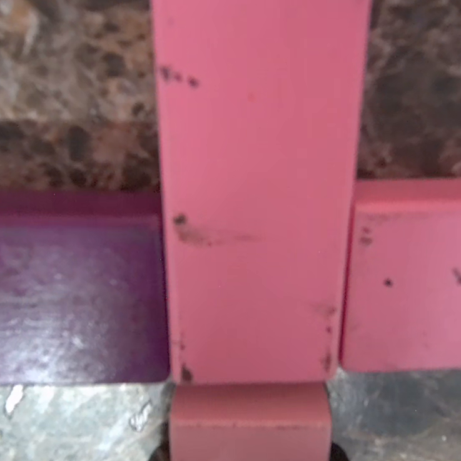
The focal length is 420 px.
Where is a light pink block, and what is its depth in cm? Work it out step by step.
Location: (261, 24)
Edges: (161, 170), (354, 170)
Size in the image = 354 - 161 = 193 px
Physical size ≈ 2.8 cm
Distance from the camera = focal length × physical size / size in the image = 420 × 2.8 / 193 = 6.1 cm
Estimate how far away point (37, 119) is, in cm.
7.3
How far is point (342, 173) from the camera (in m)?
0.062
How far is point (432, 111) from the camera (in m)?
0.075
